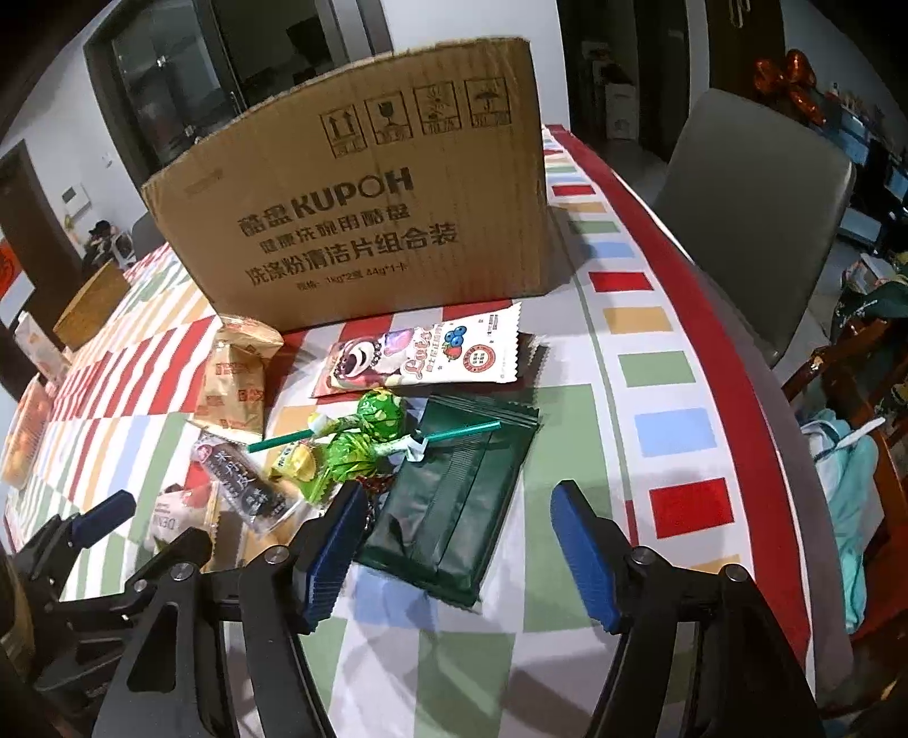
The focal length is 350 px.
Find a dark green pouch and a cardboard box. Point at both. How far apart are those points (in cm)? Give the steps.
Dark green pouch: pixel (440, 521), depth ≈ 12.8 cm
Cardboard box: pixel (389, 185), depth ≈ 14.2 cm
Offset in the image plane ≈ 14.9 cm
Depth offset = 14.2 - 12.8 = 1.4 cm
Distance = √(offset in the image plane² + depth offset²) = √(14.9² + 1.4²) = 15.0 cm
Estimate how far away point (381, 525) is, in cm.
13.1
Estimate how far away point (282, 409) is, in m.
0.19
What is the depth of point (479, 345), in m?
0.15
